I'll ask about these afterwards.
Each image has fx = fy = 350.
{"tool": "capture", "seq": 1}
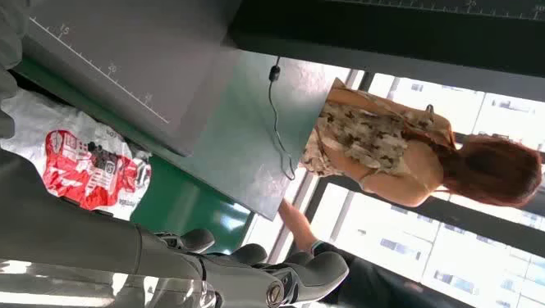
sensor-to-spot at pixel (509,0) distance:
0.293 m.
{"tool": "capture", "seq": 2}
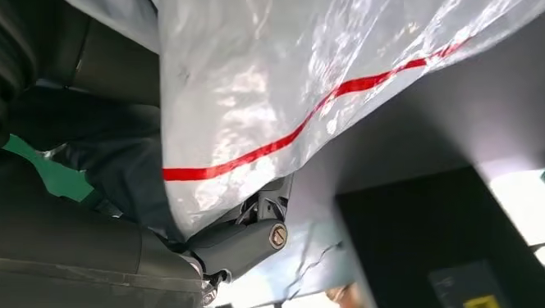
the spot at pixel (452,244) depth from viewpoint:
0.317 m.
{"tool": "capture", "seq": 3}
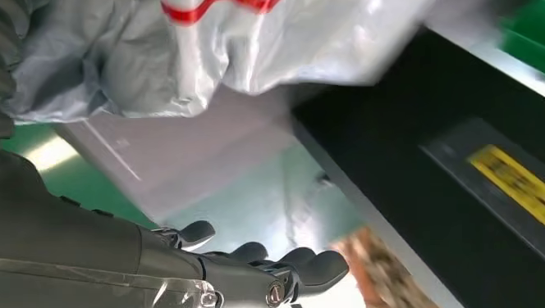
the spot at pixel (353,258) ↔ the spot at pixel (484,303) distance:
0.847 m.
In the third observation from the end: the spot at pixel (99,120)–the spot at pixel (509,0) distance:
0.360 m.
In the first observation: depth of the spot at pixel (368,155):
1.126 m.
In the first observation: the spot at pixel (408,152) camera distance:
1.087 m.
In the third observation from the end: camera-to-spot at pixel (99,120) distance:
0.316 m.
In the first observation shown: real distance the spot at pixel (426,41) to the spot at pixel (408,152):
0.833 m.
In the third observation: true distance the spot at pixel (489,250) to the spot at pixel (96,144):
0.232 m.
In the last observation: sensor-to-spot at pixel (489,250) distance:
0.196 m.
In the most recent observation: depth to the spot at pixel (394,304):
0.928 m.
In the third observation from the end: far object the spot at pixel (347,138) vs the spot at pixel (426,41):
The spot at pixel (347,138).
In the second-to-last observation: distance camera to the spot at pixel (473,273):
0.300 m.
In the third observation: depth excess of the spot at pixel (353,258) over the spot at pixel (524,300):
0.813 m.
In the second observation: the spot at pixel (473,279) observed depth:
0.297 m.
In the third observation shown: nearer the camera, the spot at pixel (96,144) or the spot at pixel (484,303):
The spot at pixel (484,303).
